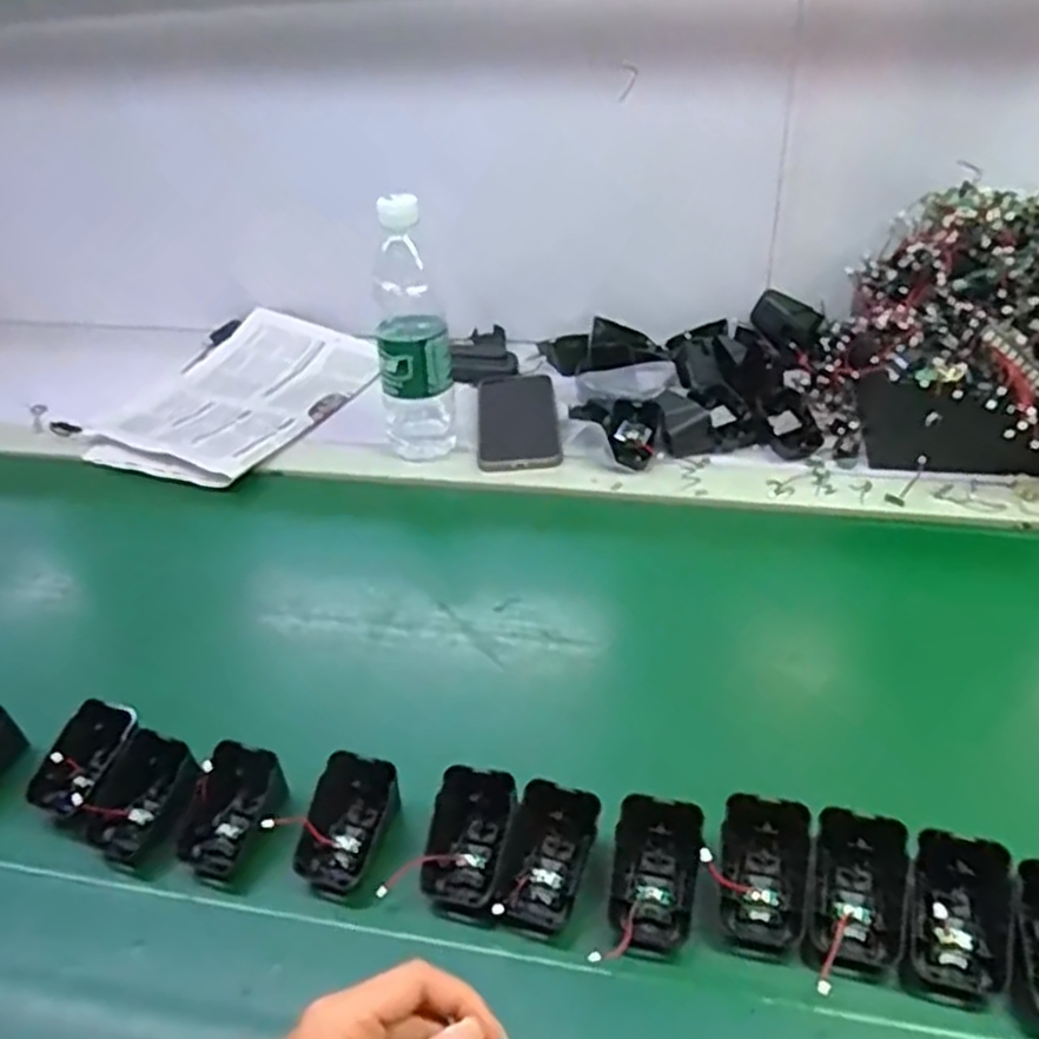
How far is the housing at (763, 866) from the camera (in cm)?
44.8
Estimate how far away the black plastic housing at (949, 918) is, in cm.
42.3
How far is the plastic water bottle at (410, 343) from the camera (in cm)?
77.2
